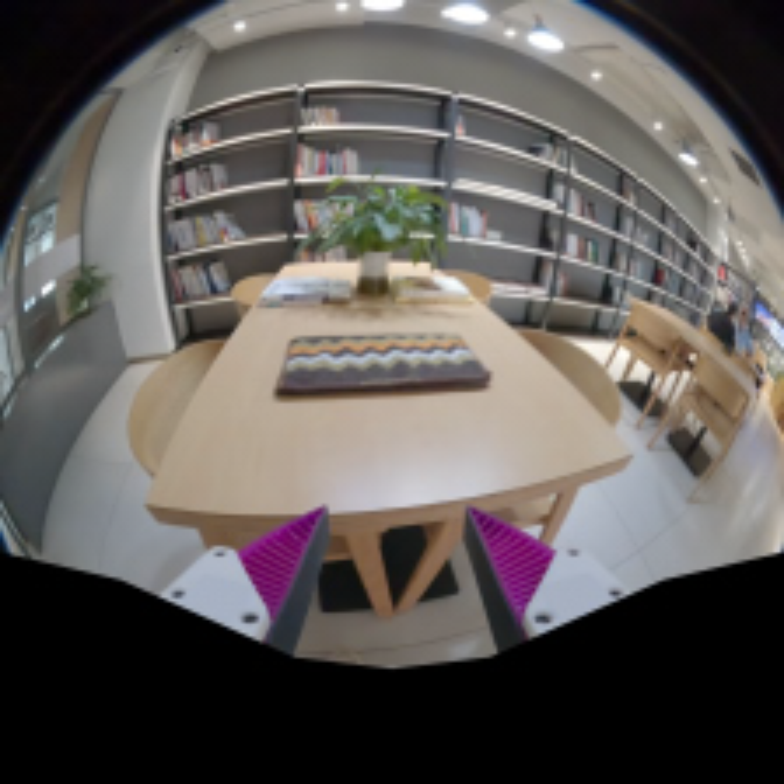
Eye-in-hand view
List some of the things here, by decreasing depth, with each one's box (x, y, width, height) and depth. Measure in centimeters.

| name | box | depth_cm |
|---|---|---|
| wooden chair | [441, 270, 53, 34] | 124.1 |
| wooden chair | [231, 273, 42, 45] | 111.5 |
| white plant pot | [357, 252, 35, 42] | 84.8 |
| book | [392, 276, 80, 28] | 82.5 |
| book | [256, 276, 98, 32] | 79.1 |
| wooden chair | [490, 329, 133, 213] | 65.6 |
| wooden chair | [126, 340, 98, 136] | 50.3 |
| wooden table | [147, 298, 483, 318] | 33.1 |

